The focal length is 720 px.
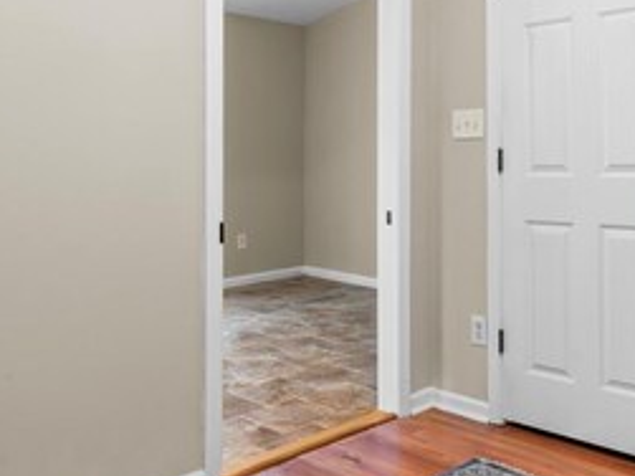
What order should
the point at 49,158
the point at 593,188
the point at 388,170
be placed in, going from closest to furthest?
the point at 49,158 < the point at 593,188 < the point at 388,170

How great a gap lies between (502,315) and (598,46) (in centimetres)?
121

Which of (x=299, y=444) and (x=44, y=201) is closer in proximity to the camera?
(x=44, y=201)

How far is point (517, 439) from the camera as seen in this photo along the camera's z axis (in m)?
2.99

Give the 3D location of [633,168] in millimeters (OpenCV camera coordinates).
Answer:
(1199, -262, 2582)

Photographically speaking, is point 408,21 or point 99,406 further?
point 408,21

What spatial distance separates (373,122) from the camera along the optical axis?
265 inches

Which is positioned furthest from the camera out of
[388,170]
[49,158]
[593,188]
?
[388,170]

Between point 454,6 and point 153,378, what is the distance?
6.50ft

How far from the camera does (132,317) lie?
8.12ft

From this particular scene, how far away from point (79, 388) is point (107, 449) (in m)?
0.22

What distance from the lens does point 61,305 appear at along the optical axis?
2.32 meters

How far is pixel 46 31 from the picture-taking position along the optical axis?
2207mm

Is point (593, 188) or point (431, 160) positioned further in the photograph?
point (431, 160)

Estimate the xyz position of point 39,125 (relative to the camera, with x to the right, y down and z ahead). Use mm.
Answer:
(-789, -340, 2226)

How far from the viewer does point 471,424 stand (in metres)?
3.19

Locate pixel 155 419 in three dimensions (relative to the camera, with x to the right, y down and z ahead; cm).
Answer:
(-51, 58, 256)

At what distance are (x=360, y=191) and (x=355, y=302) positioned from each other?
128 centimetres

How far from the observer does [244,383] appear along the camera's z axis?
390 centimetres

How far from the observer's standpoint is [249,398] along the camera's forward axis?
3.65 metres

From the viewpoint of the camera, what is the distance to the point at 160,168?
97.7 inches

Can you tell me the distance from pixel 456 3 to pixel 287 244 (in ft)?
14.7

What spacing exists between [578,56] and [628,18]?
0.80 feet
